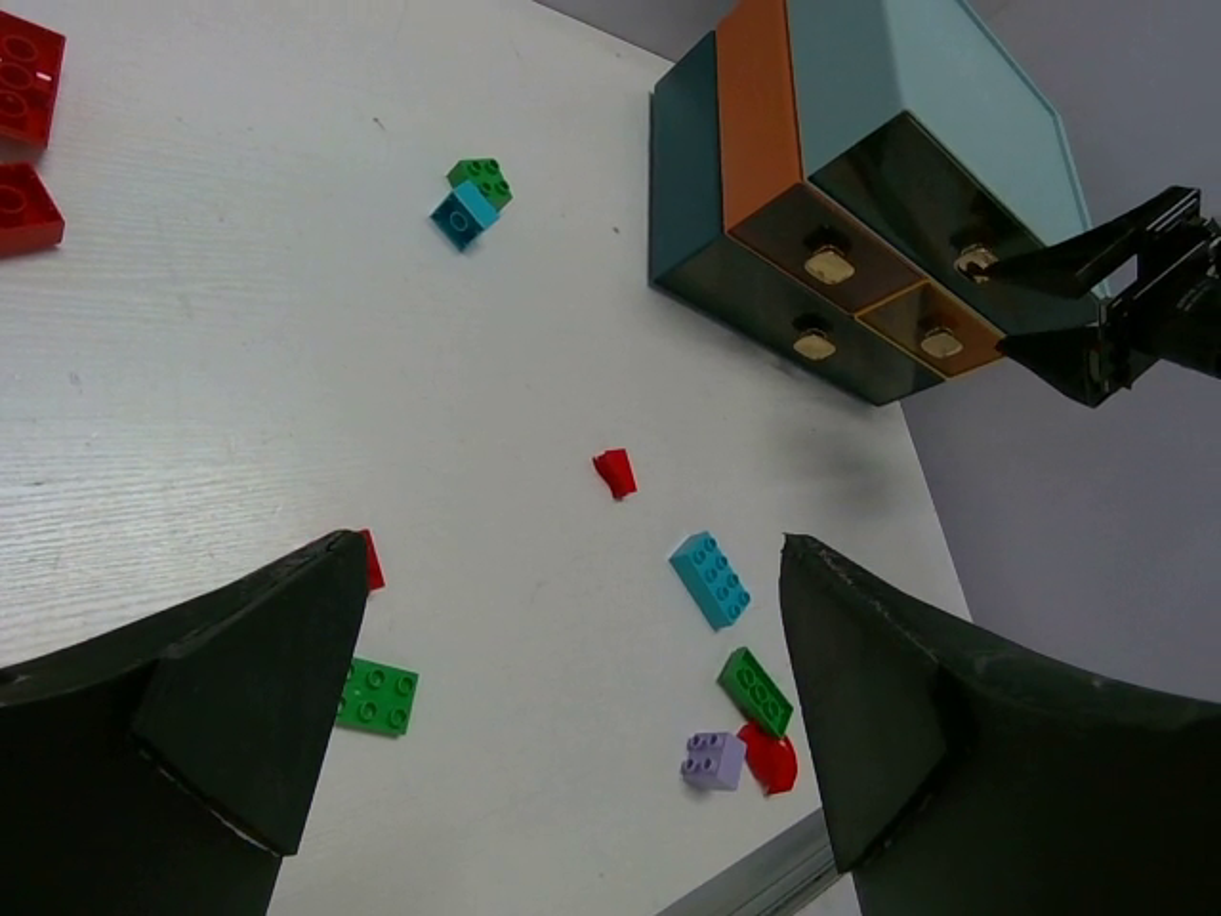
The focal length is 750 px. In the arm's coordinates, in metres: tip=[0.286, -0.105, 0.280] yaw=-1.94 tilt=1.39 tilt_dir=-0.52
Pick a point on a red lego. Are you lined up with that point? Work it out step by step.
Red lego: pixel (613, 462)
Spot straight below the gripper: (216, 700)
Offset right in the image ≈ 0.215 m
Offset up in the image ≈ 0.179 m
Image right, in the arm's axes = (cos(yaw), sin(yaw)) = (cos(-1.94), sin(-1.94)) = (-0.361, -0.933)
Image up, in the arm's axes = (-sin(yaw), cos(yaw)) = (0.933, -0.361)
Move = offset right × image right + offset up × image up = 0.215 × (-0.361, -0.933) + 0.179 × (0.933, -0.361) = (0.089, -0.265) m
Goal = tip + move = (0.286, -0.105) + (0.089, -0.265) = (0.375, -0.370) m
Distance to move = √(0.089² + (-0.265)²) = 0.280 m
Lined up (within 0.02 m)? 0.280 ≥ 0.02, so no
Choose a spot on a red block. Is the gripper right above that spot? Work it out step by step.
Red block: pixel (31, 48)
Spot straight below the gripper: (216, 700)
Offset right in the image ≈ -0.151 m
Offset up in the image ≈ 0.277 m
Image right, in the arm's axes = (cos(yaw), sin(yaw)) = (cos(-1.94), sin(-1.94)) = (-0.361, -0.933)
Image up, in the arm's axes = (-sin(yaw), cos(yaw)) = (0.933, -0.361)
Move = offset right × image right + offset up × image up = -0.151 × (-0.361, -0.933) + 0.277 × (0.933, -0.361) = (0.313, 0.041) m
Goal = tip + move = (0.286, -0.105) + (0.313, 0.041) = (0.599, -0.064) m
Distance to move = √(0.313² + 0.041²) = 0.316 m
Lined up (within 0.02 m)? 0.316 ≥ 0.02, so no
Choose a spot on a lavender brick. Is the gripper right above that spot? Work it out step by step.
Lavender brick: pixel (714, 762)
Spot straight below the gripper: (216, 700)
Offset right in the image ≈ 0.294 m
Offset up in the image ≈ -0.012 m
Image right, in the arm's axes = (cos(yaw), sin(yaw)) = (cos(-1.94), sin(-1.94)) = (-0.361, -0.933)
Image up, in the arm's axes = (-sin(yaw), cos(yaw)) = (0.933, -0.361)
Move = offset right × image right + offset up × image up = 0.294 × (-0.361, -0.933) + (-0.012) × (0.933, -0.361) = (-0.117, -0.270) m
Goal = tip + move = (0.286, -0.105) + (-0.117, -0.270) = (0.169, -0.375) m
Distance to move = √((-0.117)² + (-0.270)²) = 0.294 m
Lined up (within 0.02 m)? 0.294 ≥ 0.02, so no
